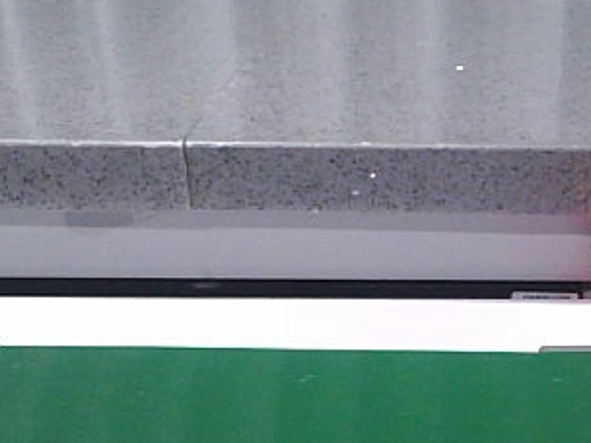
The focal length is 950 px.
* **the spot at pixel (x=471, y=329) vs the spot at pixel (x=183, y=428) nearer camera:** the spot at pixel (x=183, y=428)
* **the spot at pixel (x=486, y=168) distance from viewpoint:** 49.7 centimeters
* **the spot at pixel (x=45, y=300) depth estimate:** 56.6 centimeters
